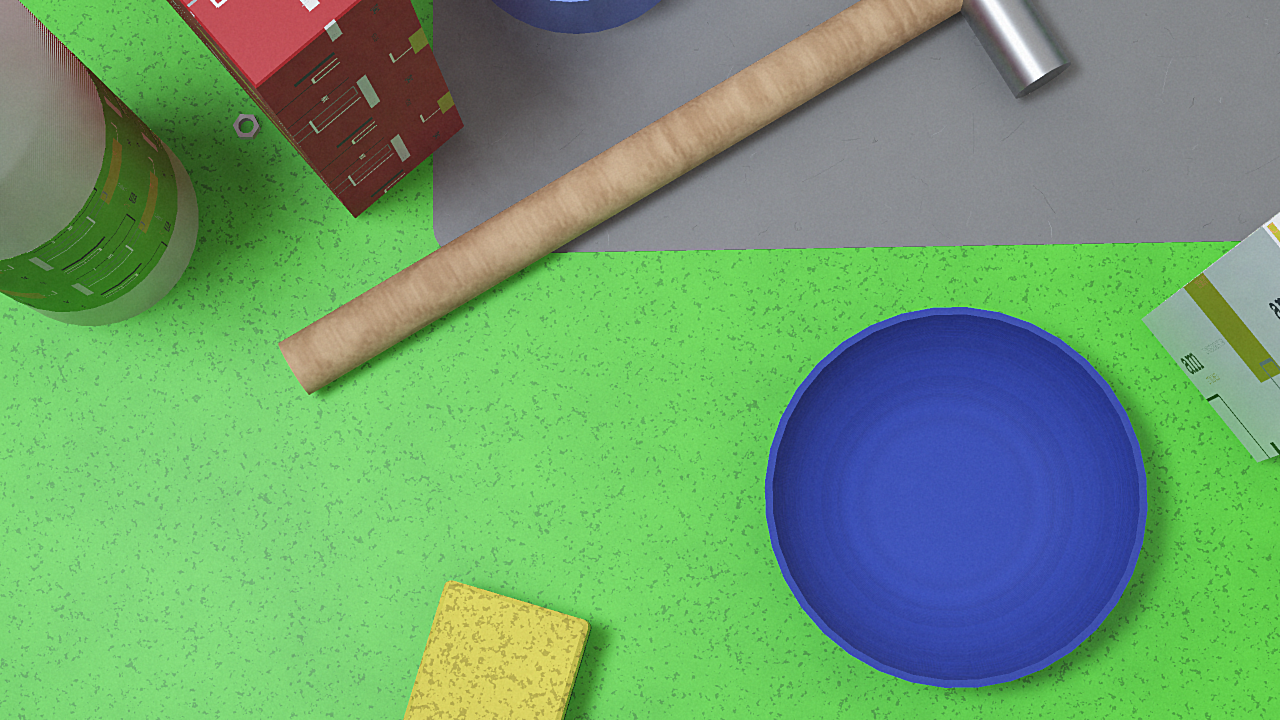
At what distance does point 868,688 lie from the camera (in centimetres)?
94.2

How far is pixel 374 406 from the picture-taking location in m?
0.961

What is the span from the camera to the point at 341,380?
96.3 centimetres

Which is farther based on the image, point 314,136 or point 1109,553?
point 1109,553

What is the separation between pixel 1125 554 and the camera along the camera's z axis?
2.986ft

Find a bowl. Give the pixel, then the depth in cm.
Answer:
(956, 497), 94.7 cm

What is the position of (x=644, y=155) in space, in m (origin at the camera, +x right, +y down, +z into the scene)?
(0.002, -0.083, 0.945)

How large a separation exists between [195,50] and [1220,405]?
44.8 cm

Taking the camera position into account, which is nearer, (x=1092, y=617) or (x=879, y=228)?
(x=1092, y=617)

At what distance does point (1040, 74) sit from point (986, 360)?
0.387 ft

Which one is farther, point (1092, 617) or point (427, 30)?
point (427, 30)

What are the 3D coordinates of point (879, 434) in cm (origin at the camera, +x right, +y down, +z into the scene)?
(9.7, 3.0, 95.0)

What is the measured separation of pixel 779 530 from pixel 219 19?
306mm

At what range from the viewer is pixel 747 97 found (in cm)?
94.7

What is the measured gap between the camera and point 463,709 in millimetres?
912

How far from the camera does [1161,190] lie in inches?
37.96

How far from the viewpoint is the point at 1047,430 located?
37.15 inches

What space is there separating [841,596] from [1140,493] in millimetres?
124
